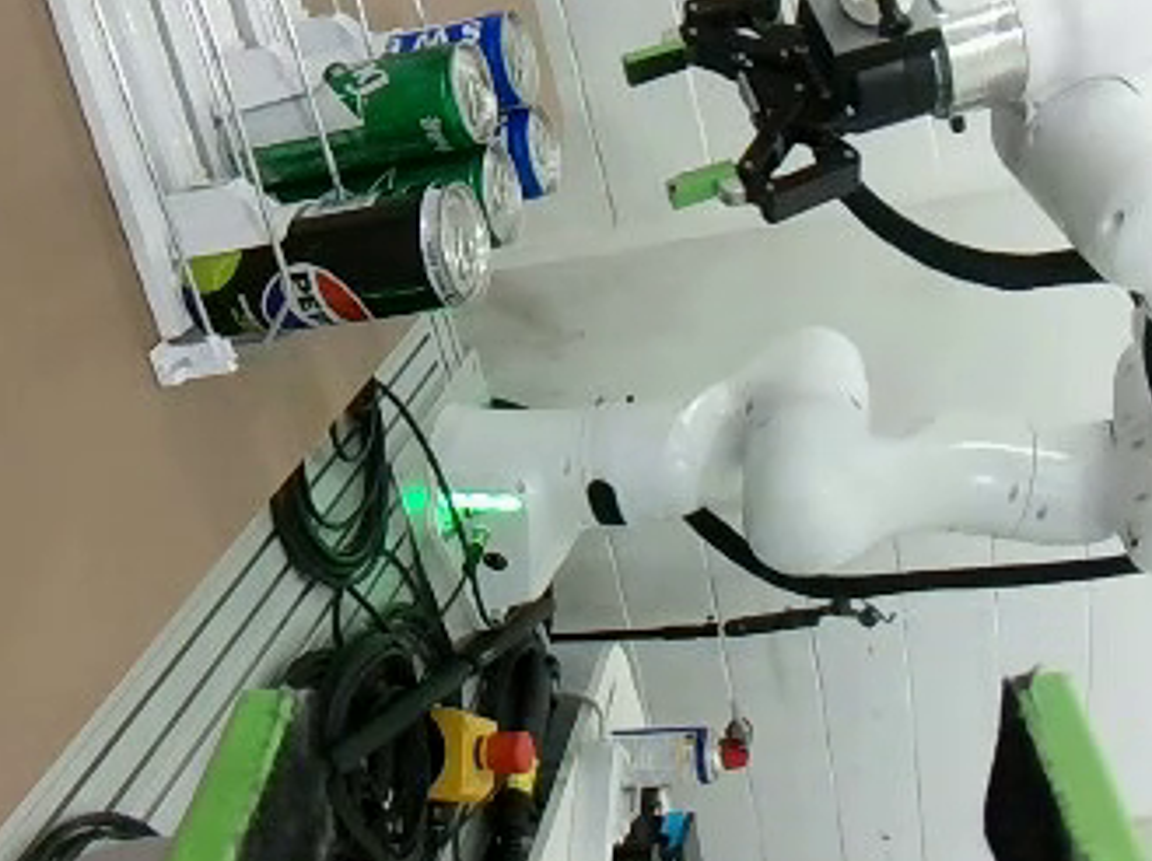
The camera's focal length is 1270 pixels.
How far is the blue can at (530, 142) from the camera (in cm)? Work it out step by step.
Physical span ≈ 4.8 cm
Edges: (516, 108), (550, 189)
Span in pixels = √((550 - 516)² + (189 - 108)²) = 88 px
Depth = focal length · physical span / span in pixels = 1270 · 4.8 / 88 = 69.3 cm
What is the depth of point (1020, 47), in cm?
65.0
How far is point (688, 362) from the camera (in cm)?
219.3
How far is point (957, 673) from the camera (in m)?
2.269
